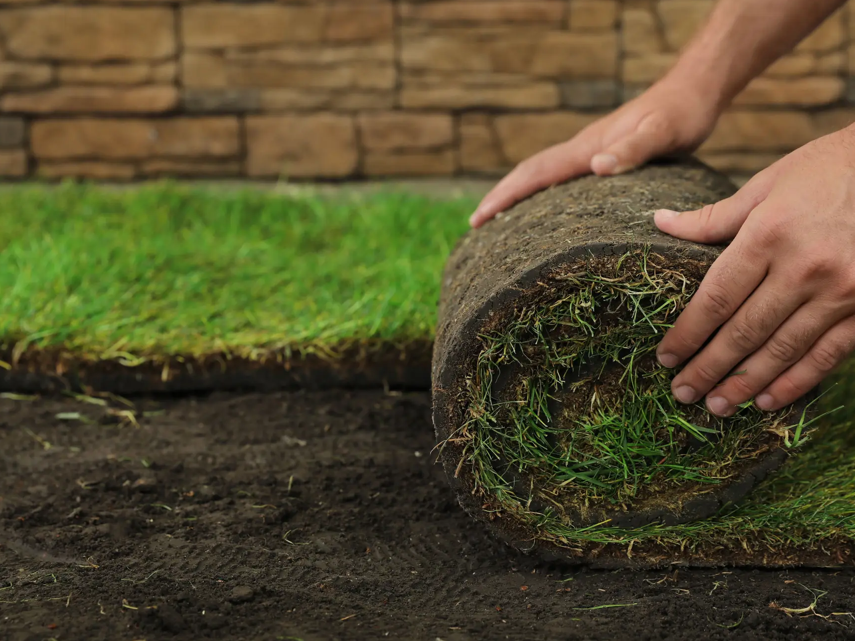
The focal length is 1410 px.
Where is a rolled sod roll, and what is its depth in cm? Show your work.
Location: (585, 369)
Opposite edges: (570, 182), (604, 552)
Size in the image = √((604 − 570)² + (552 − 182)²) = 372 px
Actual size ≈ 25.0 cm
Depth = focal length × actual size / size in the image = 1410 × 25.0 / 372 = 94.8 cm
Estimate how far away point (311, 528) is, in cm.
100.0
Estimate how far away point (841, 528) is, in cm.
95.5
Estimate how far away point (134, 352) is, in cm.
123.5
